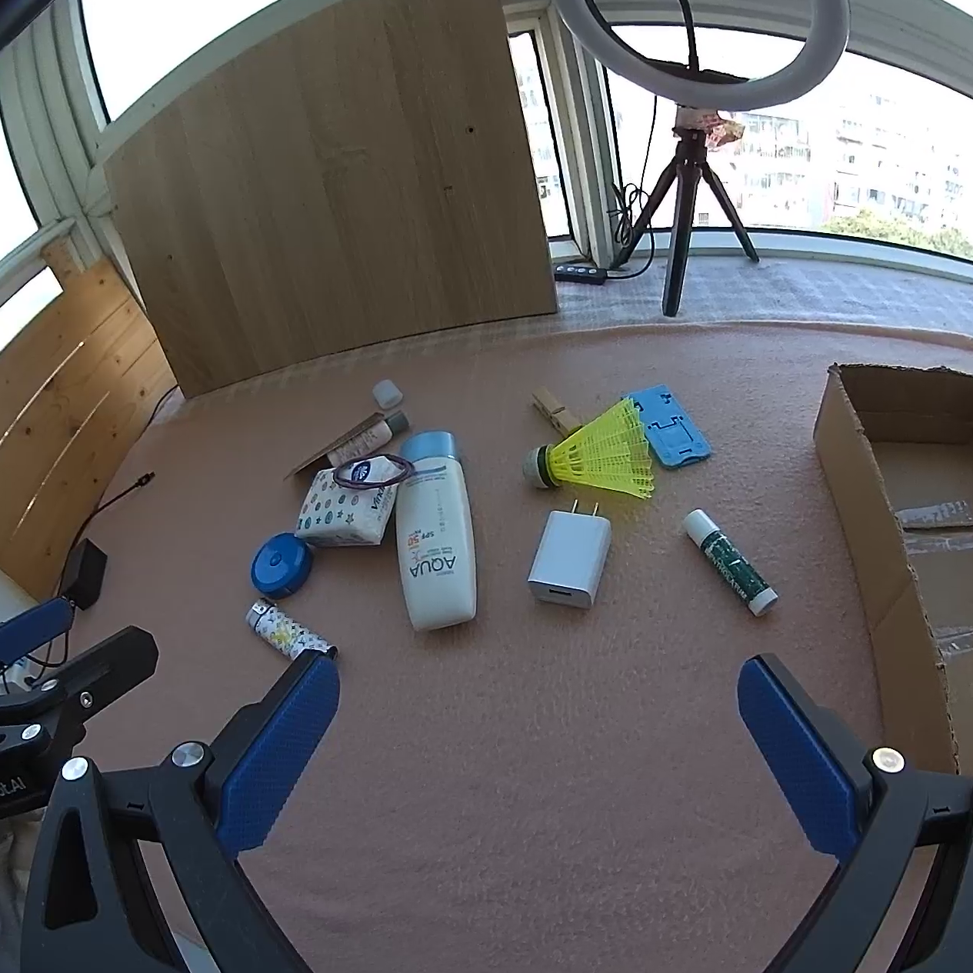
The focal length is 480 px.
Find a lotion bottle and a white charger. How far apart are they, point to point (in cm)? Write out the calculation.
Lotion bottle: pixel (433, 502), depth ≈ 28.1 cm
White charger: pixel (570, 558), depth ≈ 24.6 cm
Offset across the image ≈ 8.5 cm
Depth offset = 28.1 - 24.6 = 3.5 cm
Distance = √(offset across the image² + depth offset²) = √(8.5² + 3.5²) = 9.2 cm
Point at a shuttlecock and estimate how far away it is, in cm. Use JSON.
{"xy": [604, 454], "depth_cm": 26.1}
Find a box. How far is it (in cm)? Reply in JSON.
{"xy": [916, 433], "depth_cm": 25.9}
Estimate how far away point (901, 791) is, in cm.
5.0
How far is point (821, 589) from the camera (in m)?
0.227
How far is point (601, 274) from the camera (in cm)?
47.4
